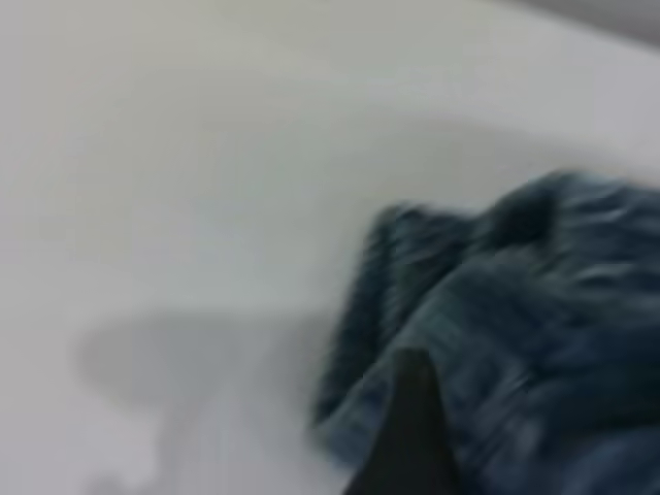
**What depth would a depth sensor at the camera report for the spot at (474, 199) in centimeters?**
29.3 cm

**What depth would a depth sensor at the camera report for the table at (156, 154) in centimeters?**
25.8 cm

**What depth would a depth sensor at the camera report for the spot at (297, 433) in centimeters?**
24.0 cm

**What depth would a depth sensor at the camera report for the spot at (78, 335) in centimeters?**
23.0 cm

